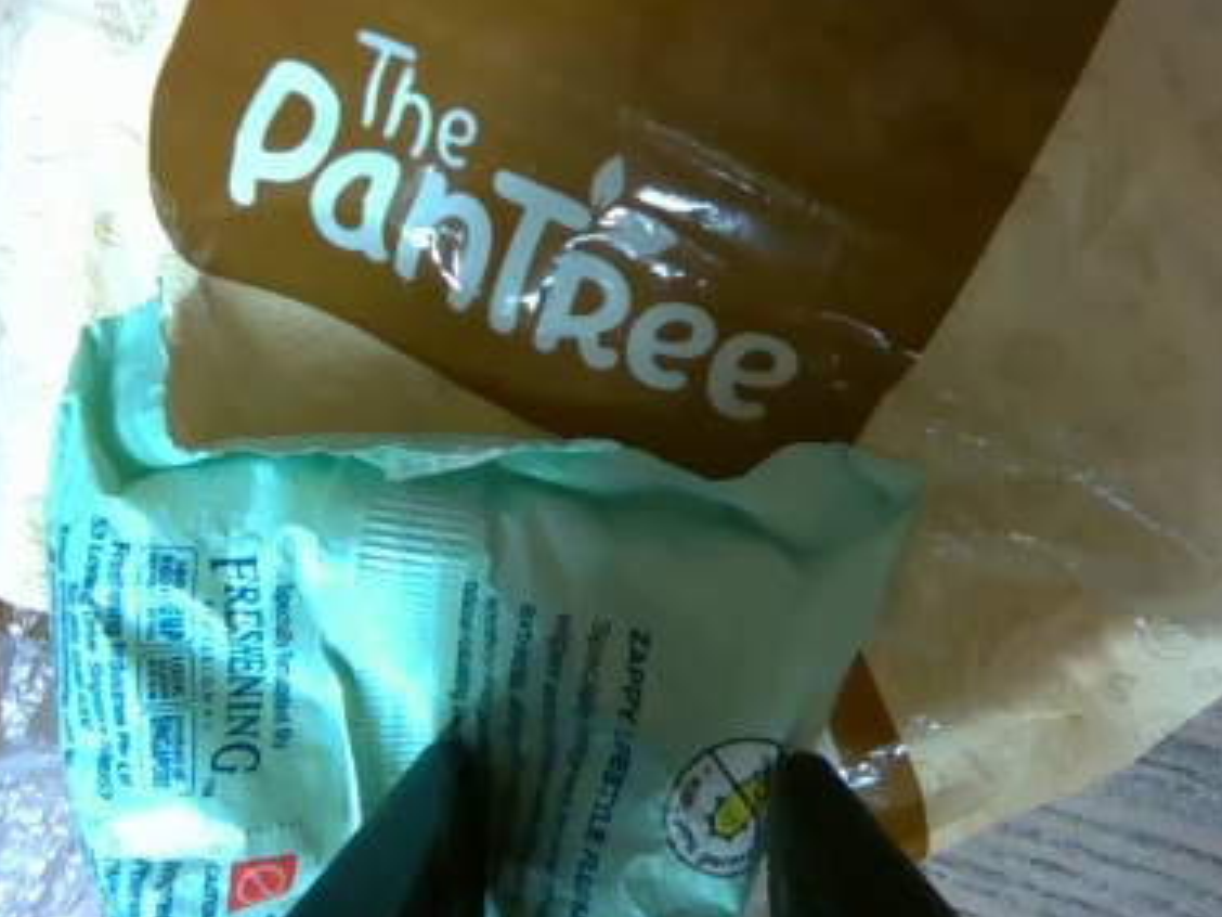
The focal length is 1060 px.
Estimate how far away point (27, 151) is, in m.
0.100
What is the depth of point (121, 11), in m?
0.094
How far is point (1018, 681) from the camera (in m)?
0.095
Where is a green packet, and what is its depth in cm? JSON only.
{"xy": [336, 596], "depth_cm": 8.5}
